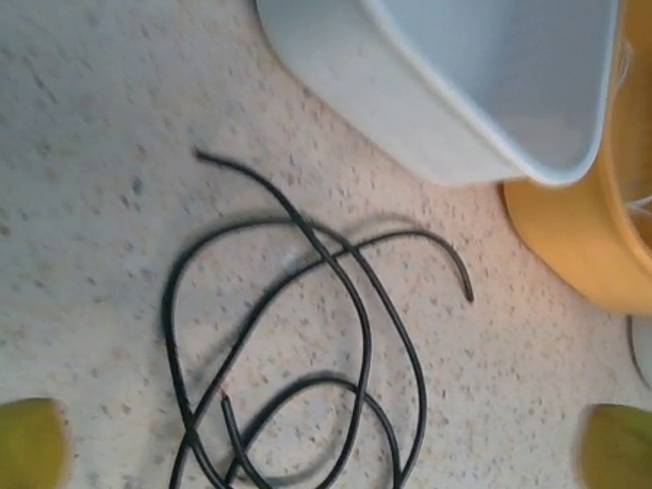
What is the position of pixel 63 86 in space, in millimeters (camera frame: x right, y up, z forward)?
(-80, 48, 167)

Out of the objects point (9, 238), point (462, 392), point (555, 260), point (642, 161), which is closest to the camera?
point (9, 238)

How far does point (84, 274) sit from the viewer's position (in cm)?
16.5

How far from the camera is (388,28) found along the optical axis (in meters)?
0.167

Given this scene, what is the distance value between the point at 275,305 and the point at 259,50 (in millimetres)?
98

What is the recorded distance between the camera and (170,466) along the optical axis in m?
0.175

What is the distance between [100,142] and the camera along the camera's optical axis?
0.567 feet

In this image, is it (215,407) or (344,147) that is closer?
(215,407)

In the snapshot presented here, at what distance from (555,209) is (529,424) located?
0.369 ft

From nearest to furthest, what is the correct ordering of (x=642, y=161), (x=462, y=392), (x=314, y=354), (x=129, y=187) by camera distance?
1. (x=129, y=187)
2. (x=314, y=354)
3. (x=462, y=392)
4. (x=642, y=161)

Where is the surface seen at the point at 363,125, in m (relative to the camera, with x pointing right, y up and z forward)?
(0.015, 0.048, 0.228)

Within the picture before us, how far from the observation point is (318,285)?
0.221 metres

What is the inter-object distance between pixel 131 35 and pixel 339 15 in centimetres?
6.9

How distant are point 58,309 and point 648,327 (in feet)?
1.167

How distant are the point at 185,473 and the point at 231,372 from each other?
1.35 inches

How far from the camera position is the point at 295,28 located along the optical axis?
19.7 centimetres

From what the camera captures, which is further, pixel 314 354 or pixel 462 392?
pixel 462 392

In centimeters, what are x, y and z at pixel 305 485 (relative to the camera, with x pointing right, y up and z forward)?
(-0.7, -8.7, 20.6)

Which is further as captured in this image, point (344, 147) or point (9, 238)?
point (344, 147)

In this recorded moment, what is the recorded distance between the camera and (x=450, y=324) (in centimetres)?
26.8

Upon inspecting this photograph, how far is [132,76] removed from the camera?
0.182 meters

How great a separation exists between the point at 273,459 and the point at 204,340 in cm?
5.0

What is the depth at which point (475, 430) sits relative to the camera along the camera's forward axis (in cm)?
26.9
